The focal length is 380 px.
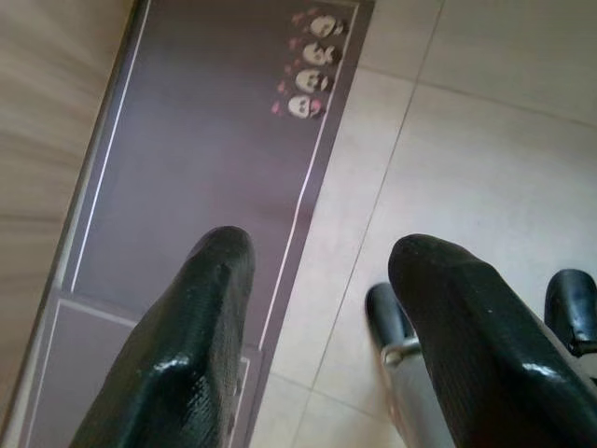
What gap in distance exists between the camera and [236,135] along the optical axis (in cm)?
69.9

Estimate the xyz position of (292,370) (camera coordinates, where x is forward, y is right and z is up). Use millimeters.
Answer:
(682, -16, -264)

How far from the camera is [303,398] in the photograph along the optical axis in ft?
2.23

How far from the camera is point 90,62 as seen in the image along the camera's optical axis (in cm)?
67.4

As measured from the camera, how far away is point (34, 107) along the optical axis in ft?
1.95

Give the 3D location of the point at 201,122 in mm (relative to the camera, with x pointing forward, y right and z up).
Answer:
(712, -189, 188)

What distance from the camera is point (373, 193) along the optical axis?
0.66 m

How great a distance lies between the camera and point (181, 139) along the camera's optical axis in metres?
0.72

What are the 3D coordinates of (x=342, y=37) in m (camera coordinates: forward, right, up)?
(0.666, 0.072, 0.325)

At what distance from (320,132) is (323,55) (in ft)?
0.45

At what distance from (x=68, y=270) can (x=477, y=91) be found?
32.71 inches

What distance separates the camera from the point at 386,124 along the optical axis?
2.150 feet

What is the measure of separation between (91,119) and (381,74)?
0.55 m

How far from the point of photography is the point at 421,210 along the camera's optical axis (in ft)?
2.12

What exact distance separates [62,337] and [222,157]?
0.49 metres

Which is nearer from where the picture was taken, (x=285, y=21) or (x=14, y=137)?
(x=14, y=137)

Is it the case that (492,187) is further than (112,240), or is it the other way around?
(112,240)

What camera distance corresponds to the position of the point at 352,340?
66.5 centimetres

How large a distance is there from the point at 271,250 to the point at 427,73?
16.05 inches

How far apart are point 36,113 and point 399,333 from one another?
26.64 inches

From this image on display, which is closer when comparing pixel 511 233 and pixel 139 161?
pixel 511 233
